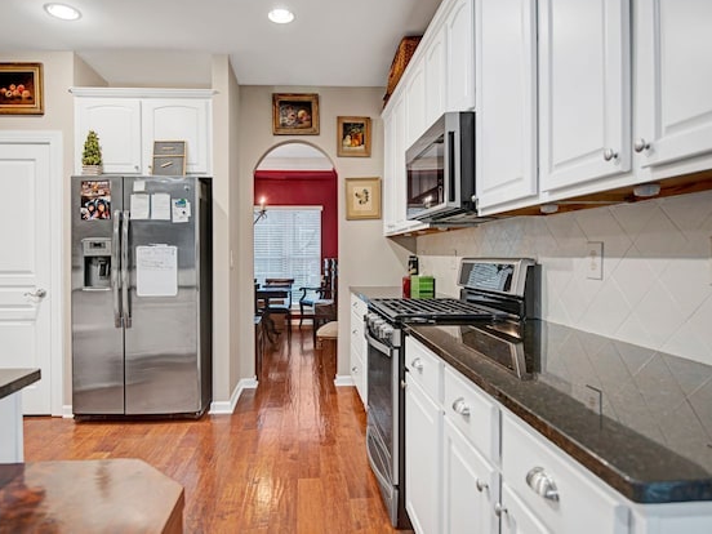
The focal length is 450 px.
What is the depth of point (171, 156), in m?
3.453
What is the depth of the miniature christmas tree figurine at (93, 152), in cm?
335.4
